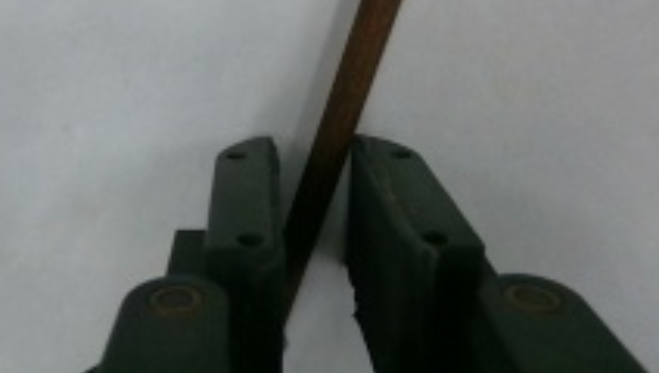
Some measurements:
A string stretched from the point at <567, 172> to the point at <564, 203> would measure 0.2 in.
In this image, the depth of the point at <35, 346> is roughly 4.4 in.
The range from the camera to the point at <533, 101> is 4.3 in.
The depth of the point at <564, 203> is 4.5 in.
